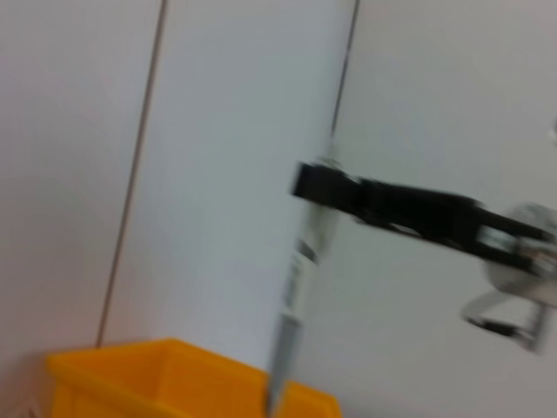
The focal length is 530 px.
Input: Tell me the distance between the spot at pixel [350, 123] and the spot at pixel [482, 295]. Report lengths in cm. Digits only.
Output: 31.0
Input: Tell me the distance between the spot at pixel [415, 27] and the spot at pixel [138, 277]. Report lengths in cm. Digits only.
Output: 53.8
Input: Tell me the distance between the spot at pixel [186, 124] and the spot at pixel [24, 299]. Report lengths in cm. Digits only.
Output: 21.7
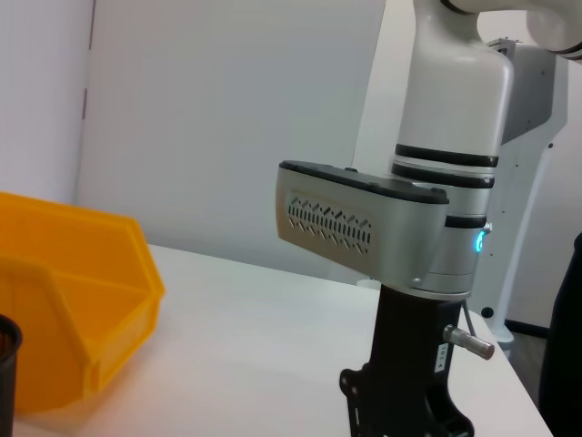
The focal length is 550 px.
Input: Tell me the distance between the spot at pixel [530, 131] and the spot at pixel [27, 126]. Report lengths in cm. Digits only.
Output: 168.3
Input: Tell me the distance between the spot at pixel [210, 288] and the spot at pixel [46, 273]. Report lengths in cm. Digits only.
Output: 33.8
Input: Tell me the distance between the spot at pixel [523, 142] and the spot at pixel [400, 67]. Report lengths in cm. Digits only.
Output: 76.9
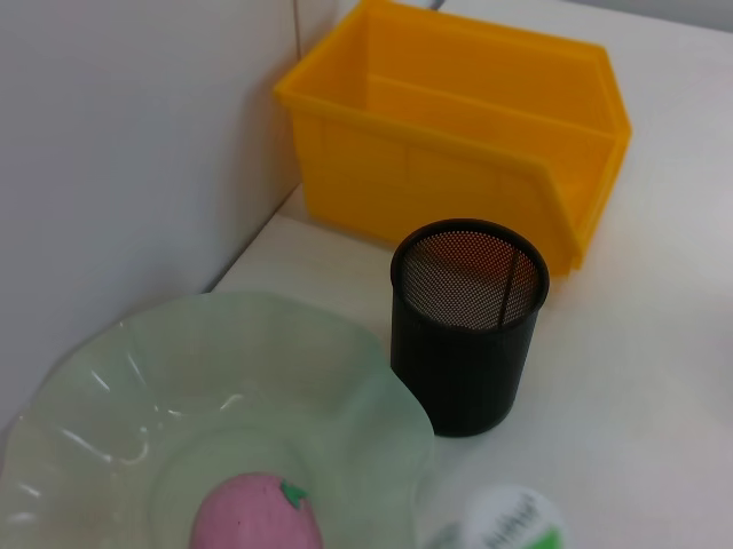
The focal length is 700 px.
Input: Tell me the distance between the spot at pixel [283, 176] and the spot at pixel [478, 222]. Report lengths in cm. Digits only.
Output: 20.6
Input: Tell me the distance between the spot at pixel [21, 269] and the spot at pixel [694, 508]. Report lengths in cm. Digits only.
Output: 37.3
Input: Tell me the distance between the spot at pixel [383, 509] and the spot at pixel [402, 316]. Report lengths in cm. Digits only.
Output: 10.0
